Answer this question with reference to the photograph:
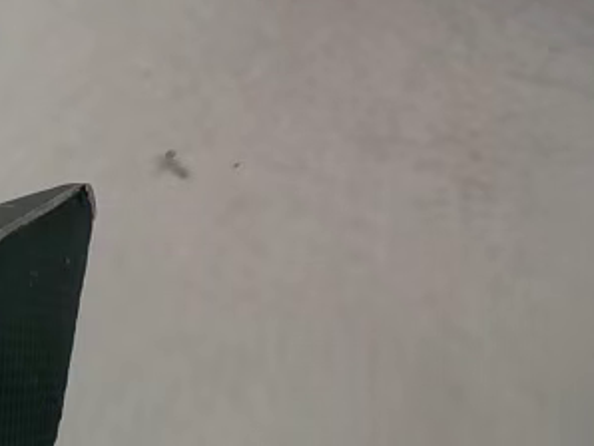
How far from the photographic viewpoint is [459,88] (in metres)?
0.205

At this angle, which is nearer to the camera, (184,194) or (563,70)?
(184,194)

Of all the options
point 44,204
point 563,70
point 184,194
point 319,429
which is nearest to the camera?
point 44,204

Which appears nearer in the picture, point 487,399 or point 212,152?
point 487,399

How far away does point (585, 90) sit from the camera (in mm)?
209

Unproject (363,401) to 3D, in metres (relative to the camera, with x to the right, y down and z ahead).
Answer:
(0.013, 0.034, 0.152)

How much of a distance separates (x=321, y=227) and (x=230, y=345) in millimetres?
35

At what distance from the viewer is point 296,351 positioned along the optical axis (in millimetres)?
156

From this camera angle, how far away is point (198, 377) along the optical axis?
5.93 inches

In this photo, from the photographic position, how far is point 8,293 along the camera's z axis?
0.076m

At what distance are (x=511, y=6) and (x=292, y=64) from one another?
7.2 cm

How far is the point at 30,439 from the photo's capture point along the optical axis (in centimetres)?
8.2

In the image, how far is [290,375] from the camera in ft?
0.503

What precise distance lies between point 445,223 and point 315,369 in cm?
4.8

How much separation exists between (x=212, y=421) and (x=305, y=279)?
0.119 ft

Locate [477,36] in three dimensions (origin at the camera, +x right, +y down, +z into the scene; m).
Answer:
(0.051, -0.052, 0.217)

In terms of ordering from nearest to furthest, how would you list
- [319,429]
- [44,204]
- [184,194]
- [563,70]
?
[44,204], [319,429], [184,194], [563,70]

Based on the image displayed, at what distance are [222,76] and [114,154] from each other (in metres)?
0.036

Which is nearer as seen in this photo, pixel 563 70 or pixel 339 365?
pixel 339 365

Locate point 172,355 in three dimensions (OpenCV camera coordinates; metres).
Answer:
(-0.024, 0.025, 0.153)

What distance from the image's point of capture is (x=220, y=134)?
0.614 feet

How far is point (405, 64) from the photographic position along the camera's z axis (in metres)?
0.208

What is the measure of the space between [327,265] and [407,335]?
0.88 inches
